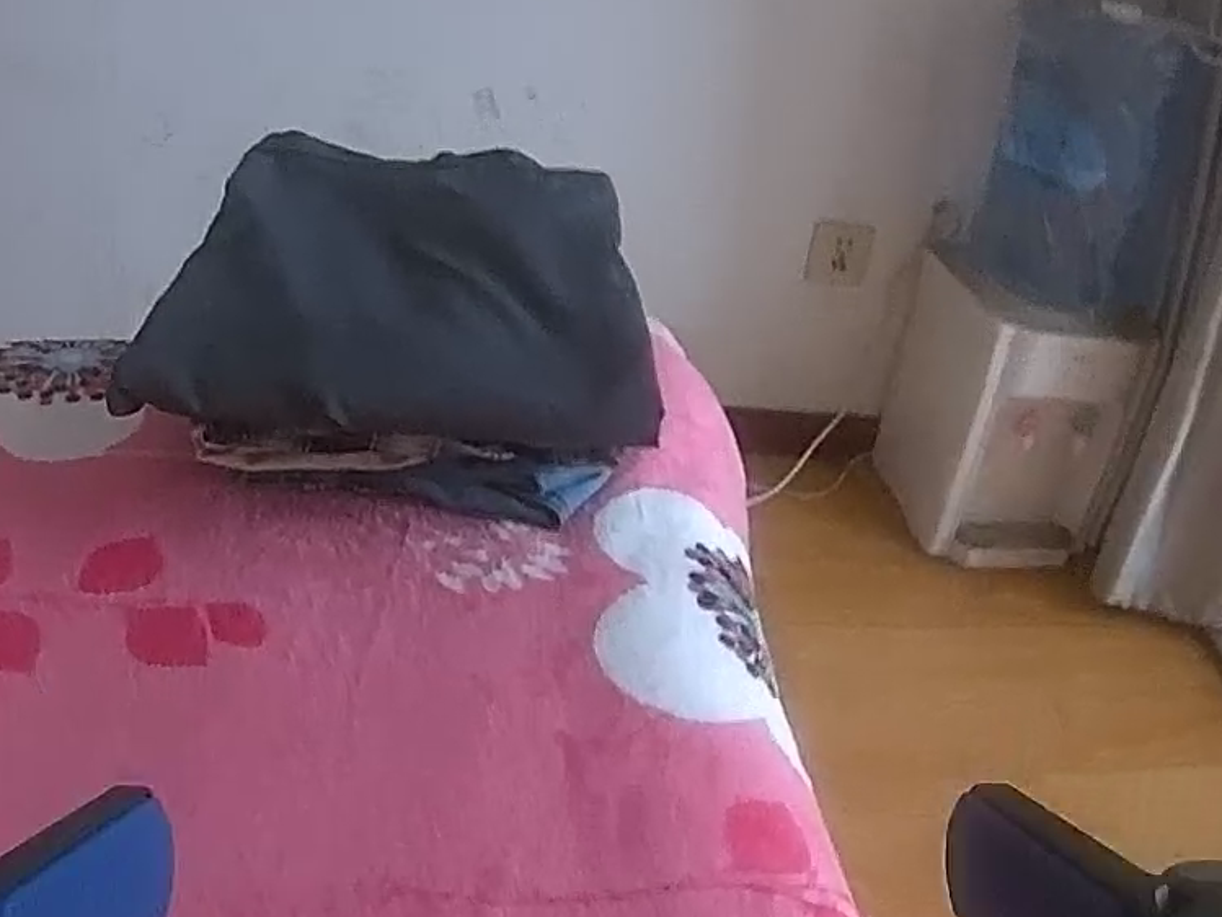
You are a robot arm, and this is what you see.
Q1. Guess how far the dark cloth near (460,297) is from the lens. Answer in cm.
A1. 66.5

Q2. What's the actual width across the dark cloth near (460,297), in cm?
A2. 26.1

